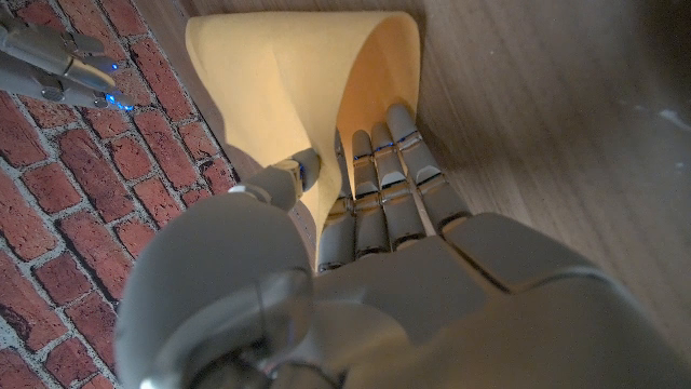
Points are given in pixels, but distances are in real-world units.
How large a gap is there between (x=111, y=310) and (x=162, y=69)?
20.25 inches

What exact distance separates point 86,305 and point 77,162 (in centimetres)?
27.0

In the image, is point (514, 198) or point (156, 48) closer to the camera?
point (514, 198)

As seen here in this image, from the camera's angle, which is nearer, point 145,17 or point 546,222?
point 546,222

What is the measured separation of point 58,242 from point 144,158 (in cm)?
21.2

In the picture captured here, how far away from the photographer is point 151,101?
0.568 metres

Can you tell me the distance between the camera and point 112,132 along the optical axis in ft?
1.737

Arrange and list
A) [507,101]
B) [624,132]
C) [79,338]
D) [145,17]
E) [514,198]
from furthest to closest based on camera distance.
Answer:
[145,17]
[79,338]
[514,198]
[507,101]
[624,132]

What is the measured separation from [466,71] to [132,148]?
2.229 feet

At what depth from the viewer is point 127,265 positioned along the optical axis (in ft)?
1.722

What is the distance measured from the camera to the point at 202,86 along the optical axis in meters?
0.492

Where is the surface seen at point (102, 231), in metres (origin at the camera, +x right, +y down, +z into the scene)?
(-0.504, 0.060, 0.509)

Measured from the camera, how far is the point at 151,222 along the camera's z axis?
550mm

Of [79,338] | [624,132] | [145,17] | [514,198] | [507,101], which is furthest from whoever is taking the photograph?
[145,17]

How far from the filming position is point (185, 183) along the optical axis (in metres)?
0.588

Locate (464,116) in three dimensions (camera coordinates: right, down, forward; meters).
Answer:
(0.074, -0.046, 0.142)

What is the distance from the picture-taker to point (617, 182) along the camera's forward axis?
0.357 feet

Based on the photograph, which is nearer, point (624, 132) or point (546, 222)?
point (624, 132)

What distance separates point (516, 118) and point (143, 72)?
747 millimetres

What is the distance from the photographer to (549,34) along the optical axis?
0.334 ft

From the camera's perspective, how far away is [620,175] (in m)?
0.107

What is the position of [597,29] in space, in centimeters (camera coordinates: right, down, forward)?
(9.9, -6.0, 9.2)

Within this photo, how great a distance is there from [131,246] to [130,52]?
0.411m
